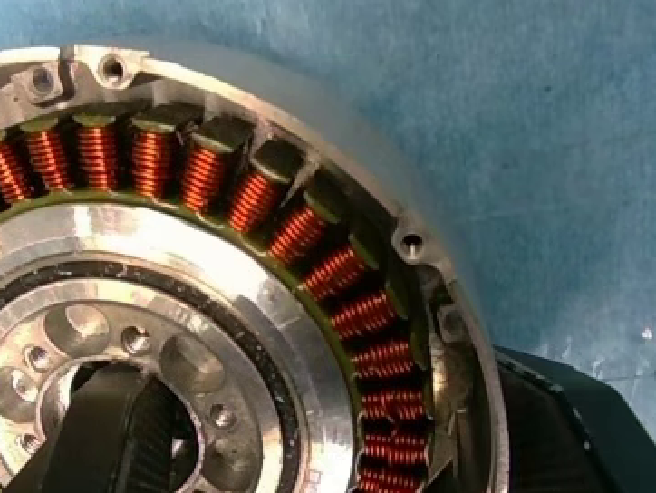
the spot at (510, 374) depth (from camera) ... 9.3 centimetres
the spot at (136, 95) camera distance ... 9.0 centimetres
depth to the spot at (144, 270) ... 9.0 centimetres
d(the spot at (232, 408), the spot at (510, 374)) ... 3.6 centimetres
